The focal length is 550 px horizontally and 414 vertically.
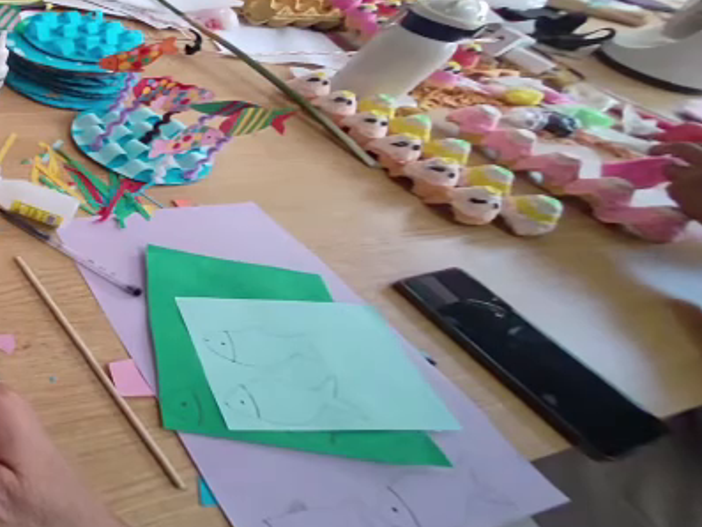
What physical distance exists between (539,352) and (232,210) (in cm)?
24.3

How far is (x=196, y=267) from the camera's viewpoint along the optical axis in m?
0.48

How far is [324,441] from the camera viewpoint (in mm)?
436

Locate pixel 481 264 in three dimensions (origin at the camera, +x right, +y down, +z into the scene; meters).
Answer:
(0.102, -0.004, 0.688)

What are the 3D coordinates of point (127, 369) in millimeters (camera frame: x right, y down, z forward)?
(-119, 99, 383)

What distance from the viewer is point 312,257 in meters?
0.56

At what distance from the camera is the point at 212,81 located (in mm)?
741

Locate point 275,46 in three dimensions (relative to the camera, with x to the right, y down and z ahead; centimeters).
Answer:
(-5.4, -40.4, 88.1)

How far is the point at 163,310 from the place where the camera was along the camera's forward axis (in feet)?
1.42

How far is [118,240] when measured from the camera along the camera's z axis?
1.473 ft

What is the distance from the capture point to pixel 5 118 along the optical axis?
1.564ft

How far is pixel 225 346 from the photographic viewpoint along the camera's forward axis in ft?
1.45

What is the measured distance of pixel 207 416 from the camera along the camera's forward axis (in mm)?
397
